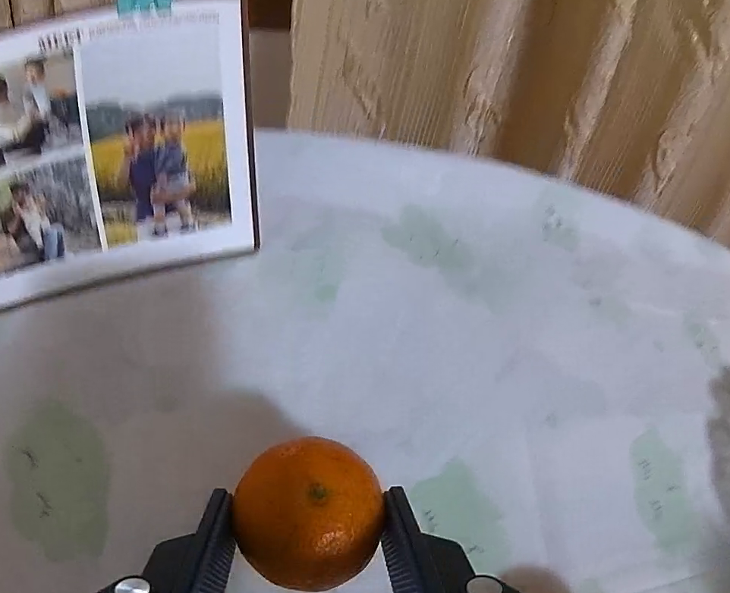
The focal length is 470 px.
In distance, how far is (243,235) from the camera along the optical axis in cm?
24.5

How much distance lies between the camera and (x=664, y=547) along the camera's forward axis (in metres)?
0.163

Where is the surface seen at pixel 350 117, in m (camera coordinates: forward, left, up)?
(0.550, 0.013, 0.222)

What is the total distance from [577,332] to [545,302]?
0.086ft

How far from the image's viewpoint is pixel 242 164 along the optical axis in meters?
0.229

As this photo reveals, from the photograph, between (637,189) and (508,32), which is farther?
(637,189)

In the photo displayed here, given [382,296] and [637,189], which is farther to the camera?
[637,189]

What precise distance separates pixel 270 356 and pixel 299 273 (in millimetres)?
59

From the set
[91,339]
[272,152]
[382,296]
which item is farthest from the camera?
[272,152]

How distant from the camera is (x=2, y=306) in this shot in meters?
0.191

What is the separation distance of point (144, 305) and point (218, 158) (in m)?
0.082

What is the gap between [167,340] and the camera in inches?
7.82

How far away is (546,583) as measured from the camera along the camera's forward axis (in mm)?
145

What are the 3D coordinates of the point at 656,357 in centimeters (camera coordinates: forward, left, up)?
(25.7, -18.8, -3.0)

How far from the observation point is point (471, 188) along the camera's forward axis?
13.00 inches

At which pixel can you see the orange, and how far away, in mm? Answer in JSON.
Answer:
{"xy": [308, 512], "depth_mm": 98}

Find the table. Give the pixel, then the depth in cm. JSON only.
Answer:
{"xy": [464, 335], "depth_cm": 23.4}

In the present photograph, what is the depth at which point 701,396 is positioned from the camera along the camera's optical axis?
24.3cm

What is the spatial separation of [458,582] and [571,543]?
122 mm
